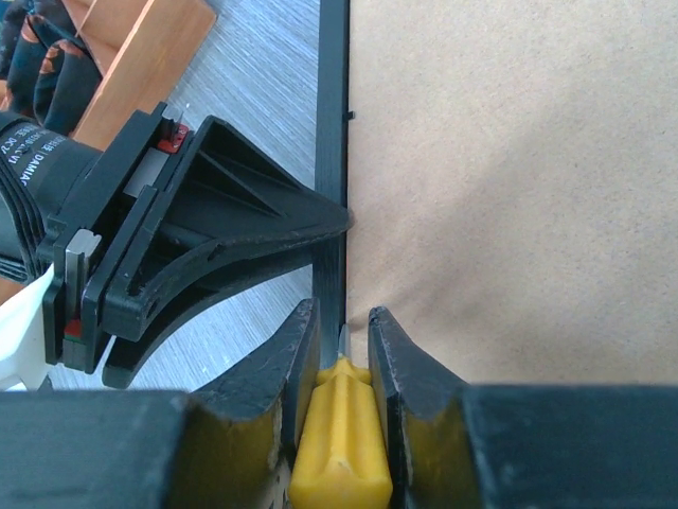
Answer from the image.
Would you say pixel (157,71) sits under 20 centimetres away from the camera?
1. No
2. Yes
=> 1
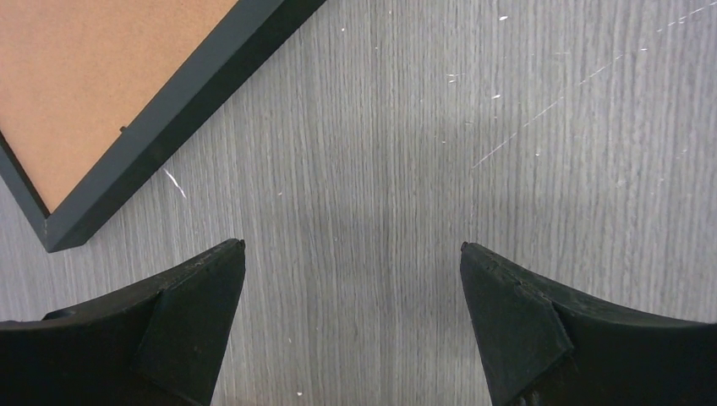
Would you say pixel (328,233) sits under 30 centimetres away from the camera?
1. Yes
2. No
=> 1
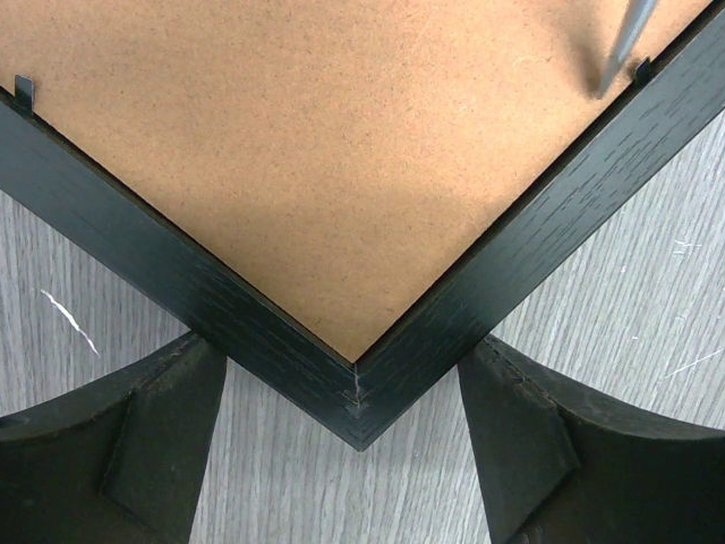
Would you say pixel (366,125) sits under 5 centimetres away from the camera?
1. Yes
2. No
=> 2
